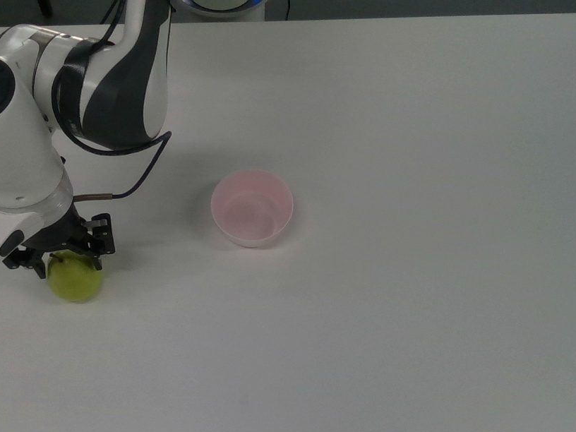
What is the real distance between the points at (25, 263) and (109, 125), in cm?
28.8
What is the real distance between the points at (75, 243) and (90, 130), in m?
0.201
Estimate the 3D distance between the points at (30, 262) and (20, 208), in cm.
17.7
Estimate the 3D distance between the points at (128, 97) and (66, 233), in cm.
20.7
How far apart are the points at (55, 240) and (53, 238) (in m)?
0.006
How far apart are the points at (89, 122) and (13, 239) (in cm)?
14.9
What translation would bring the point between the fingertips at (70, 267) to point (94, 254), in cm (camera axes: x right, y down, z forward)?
4.5, -1.7, -4.1
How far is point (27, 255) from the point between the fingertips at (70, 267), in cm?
6.5
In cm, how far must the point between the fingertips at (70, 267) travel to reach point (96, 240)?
6.6
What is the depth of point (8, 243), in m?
0.645
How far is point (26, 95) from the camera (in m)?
0.555
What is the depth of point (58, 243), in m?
0.727
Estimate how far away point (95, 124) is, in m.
0.609
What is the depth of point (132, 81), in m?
0.593
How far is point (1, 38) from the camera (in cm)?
61.2
